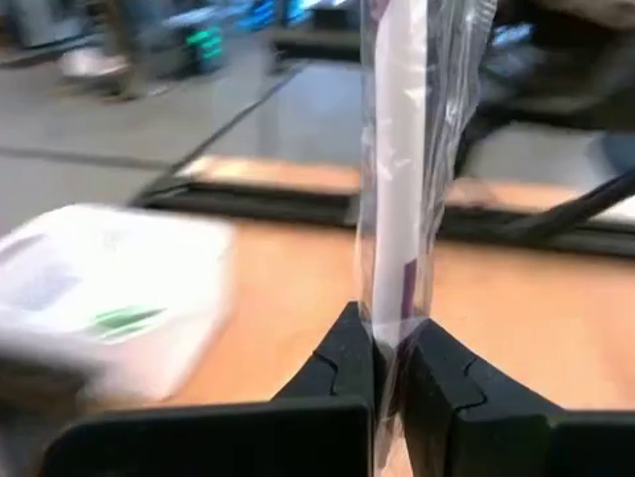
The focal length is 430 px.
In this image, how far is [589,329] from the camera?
388 mm

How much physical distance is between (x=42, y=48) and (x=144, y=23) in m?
1.648

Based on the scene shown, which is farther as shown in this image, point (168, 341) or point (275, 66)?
point (275, 66)

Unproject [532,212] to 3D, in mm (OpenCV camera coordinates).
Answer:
(266, -32, 514)

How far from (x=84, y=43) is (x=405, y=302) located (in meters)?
4.977

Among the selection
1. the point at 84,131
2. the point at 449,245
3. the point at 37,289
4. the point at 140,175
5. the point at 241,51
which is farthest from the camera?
the point at 241,51

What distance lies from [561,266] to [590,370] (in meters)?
0.149

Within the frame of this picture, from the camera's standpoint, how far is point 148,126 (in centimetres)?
338.0

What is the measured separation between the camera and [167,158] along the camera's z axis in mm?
2881

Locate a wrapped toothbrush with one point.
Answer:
(398, 172)

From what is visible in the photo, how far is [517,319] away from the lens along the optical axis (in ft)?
1.320

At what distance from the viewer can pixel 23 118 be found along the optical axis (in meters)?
3.608

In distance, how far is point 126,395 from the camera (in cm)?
33.8

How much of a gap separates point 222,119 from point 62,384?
3.333 meters

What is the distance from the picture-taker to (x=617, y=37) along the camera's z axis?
14.9 centimetres

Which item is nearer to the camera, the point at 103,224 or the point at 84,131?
the point at 103,224

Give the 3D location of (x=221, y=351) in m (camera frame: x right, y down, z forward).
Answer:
(-0.085, 0.101, 0.388)

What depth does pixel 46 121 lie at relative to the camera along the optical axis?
354.2 cm
